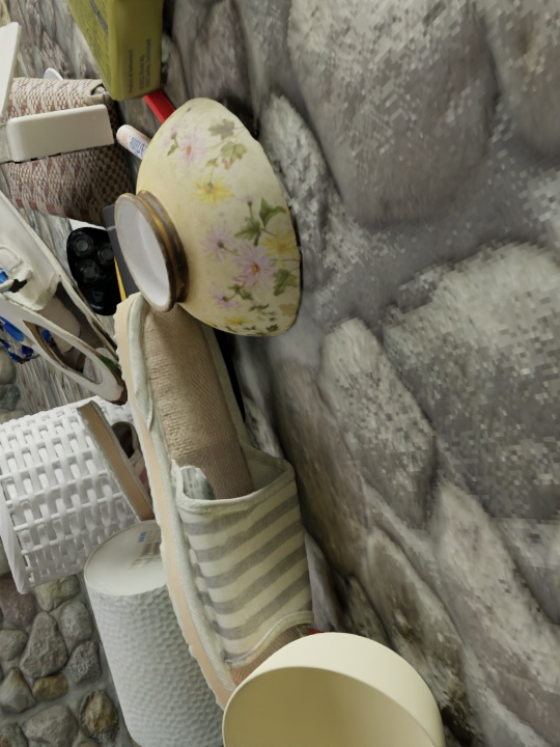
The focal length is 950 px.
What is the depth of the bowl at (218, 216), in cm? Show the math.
Endpoints: (209, 99), (210, 326)
True size: about 13.2 cm
Size in pixels = sqrt((210 - 209)^2 + (326 - 99)^2) = 227 px
Depth = focal length * true size / size in pixels = 950 * 13.2 / 227 = 55.2 cm
